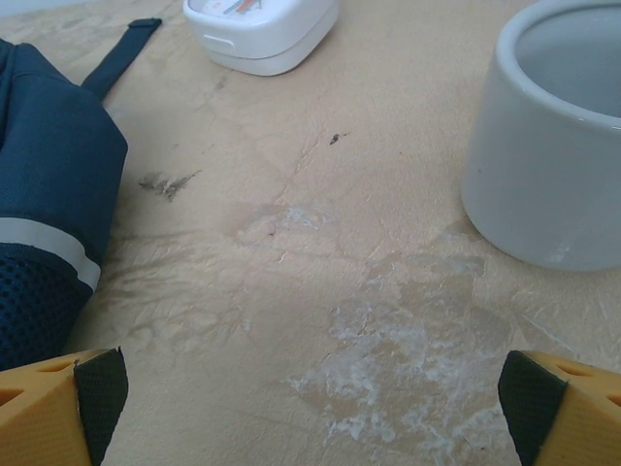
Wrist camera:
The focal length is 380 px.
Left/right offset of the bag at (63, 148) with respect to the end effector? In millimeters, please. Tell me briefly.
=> 105 millimeters left, more or less.
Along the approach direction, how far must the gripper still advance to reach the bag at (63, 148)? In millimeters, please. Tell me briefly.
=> Close to 89 millimeters.
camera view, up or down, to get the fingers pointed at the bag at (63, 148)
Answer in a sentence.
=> Move the hand up.
